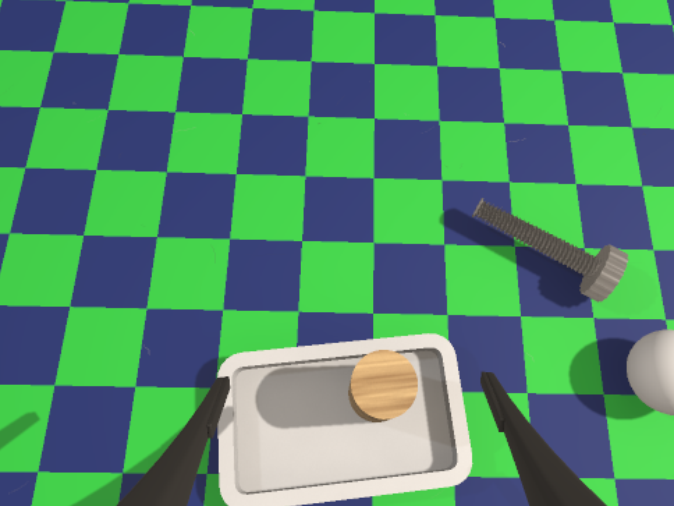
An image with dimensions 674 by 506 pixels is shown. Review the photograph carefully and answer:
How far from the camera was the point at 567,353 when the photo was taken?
28.7 centimetres

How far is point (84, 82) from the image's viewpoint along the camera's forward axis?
0.336m

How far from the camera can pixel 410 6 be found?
13.99 inches

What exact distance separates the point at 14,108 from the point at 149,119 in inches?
3.06

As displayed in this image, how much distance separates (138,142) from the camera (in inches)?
12.76

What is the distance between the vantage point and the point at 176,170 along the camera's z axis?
31.9cm

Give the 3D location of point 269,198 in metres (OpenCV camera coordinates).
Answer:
(-0.037, -0.030, 0.314)

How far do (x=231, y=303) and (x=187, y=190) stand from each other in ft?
0.229

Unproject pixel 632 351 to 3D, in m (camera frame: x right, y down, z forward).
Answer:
(0.143, 0.048, 0.268)

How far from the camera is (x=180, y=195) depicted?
1.030 ft

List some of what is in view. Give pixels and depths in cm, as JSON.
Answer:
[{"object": "cylinder", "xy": [382, 386], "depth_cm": 23.2}, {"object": "tray", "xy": [320, 434], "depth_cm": 27.3}, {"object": "bolt", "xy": [592, 268], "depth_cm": 28.3}]

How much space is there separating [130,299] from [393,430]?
149 millimetres

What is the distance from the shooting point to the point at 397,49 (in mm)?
345

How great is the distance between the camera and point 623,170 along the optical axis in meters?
0.320

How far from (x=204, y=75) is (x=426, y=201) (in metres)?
0.153
